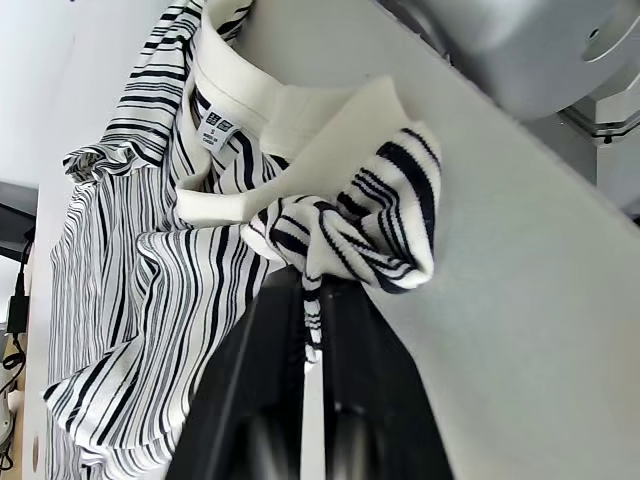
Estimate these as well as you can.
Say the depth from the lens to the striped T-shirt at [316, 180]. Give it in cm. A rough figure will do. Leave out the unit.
11
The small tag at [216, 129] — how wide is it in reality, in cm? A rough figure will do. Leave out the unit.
2
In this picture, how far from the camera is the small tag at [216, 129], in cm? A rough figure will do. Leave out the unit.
16
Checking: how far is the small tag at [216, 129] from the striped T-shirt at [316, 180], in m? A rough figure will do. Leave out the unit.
0.08
